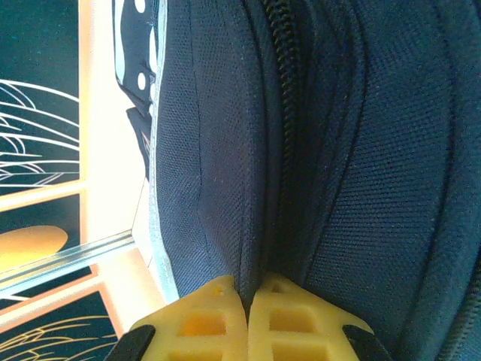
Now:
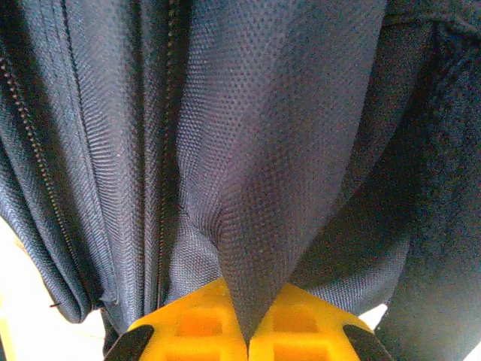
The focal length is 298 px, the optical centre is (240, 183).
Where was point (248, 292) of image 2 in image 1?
moved
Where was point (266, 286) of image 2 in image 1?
moved
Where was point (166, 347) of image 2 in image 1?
on the gripper
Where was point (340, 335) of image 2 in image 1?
on the gripper
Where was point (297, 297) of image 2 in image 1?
on the gripper
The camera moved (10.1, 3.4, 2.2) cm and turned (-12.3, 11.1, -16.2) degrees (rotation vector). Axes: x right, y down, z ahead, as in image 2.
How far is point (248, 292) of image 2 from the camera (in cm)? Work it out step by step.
Match in image 1: it moved, so can't triangulate
Depth by eye ≈ 6.5 cm
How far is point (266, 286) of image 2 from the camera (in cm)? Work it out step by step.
Match in image 1: it moved, so can't triangulate
Depth by eye ≈ 6.6 cm
